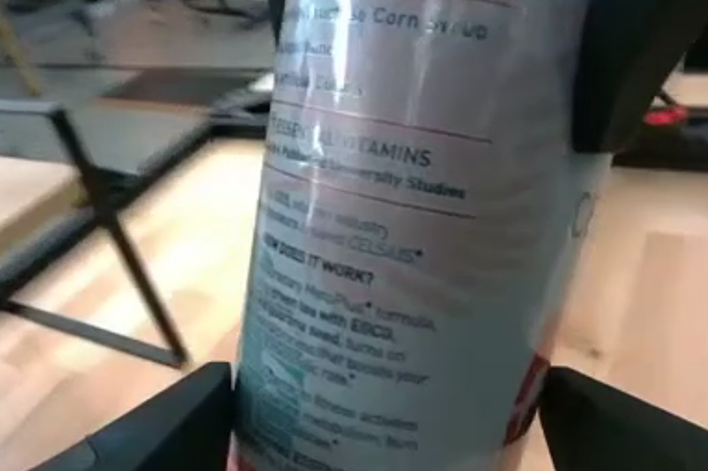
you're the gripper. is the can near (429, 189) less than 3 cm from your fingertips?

No

